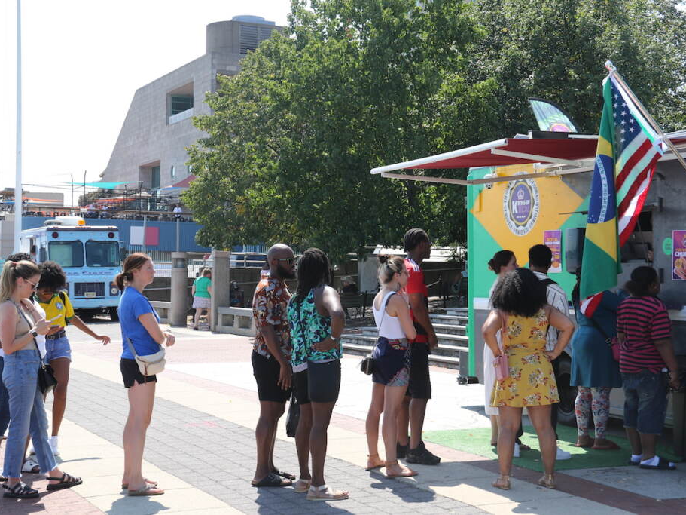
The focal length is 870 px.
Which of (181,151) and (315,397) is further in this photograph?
(181,151)

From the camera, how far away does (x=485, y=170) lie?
32.6ft

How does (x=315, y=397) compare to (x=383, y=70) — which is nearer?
(x=315, y=397)

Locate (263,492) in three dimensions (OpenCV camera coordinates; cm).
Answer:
(-59, 175, 643)

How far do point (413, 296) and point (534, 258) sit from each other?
1.08 meters

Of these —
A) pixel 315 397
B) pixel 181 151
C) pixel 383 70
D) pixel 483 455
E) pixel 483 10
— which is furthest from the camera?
pixel 181 151

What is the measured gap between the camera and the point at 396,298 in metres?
6.75

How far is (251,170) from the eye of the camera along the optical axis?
999 inches

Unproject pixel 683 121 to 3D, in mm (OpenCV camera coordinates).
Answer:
(9246, -3682, 23528)

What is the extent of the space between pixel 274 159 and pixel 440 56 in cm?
570

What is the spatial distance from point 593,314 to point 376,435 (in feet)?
7.68

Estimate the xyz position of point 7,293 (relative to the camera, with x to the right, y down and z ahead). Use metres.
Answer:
(-2.37, 0.26, 6.11)

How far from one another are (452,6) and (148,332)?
17.0 meters

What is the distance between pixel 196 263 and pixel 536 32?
44.6 ft

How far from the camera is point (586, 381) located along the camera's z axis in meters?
7.80

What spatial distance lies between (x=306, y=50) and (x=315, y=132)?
6.61ft

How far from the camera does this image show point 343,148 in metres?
20.4

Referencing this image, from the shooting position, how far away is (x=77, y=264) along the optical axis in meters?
26.8

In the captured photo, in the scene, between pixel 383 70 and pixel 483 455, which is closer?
pixel 483 455

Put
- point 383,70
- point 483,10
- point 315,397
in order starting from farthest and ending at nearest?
point 483,10 → point 383,70 → point 315,397

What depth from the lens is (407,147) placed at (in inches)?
795

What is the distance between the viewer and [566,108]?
21329mm

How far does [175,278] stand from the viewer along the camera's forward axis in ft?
79.6
